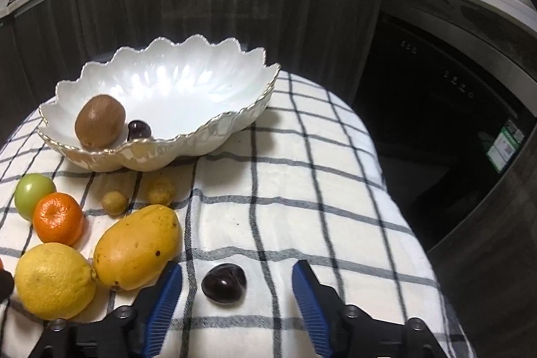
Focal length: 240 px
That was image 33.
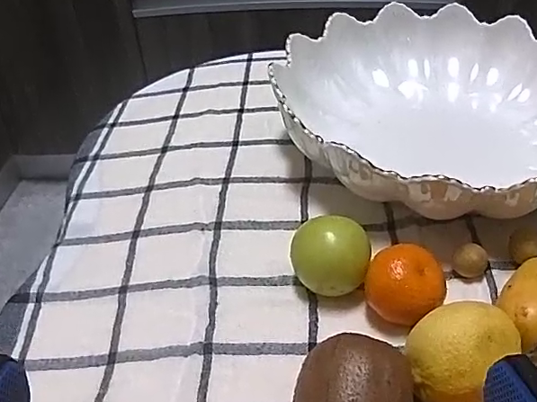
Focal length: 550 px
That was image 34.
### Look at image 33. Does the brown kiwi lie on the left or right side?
left

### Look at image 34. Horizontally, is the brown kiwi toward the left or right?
right

